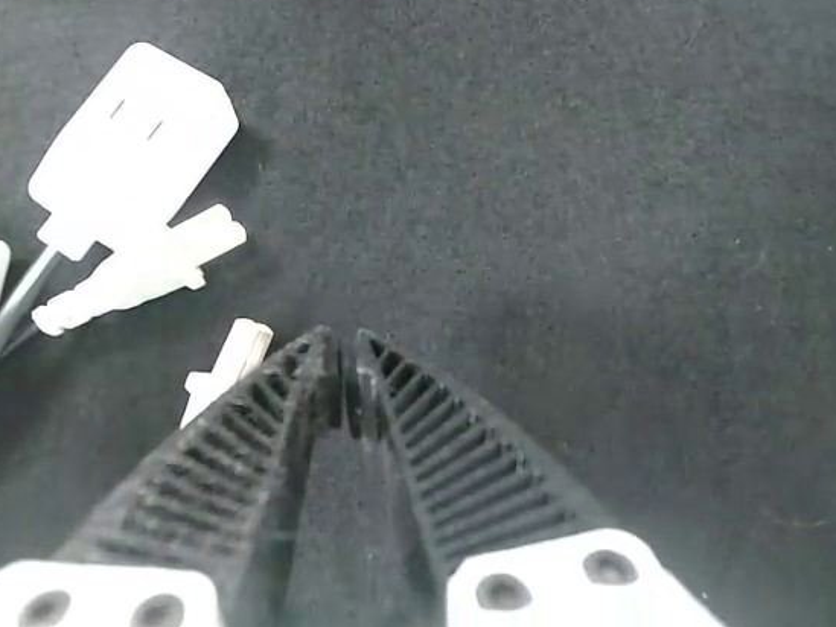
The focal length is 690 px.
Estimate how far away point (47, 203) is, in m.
0.168
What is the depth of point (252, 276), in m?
0.179
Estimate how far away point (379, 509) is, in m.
0.165
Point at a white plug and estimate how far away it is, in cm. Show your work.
Location: (159, 265)
Edge pixels: (32, 317), (245, 232)
Span in pixels = √((245 − 32)² + (317 − 232)²) = 229 px
True span ≈ 5.4 cm
Distance = focal length × true span / span in pixels = 690 × 5.4 / 229 = 16.3 cm
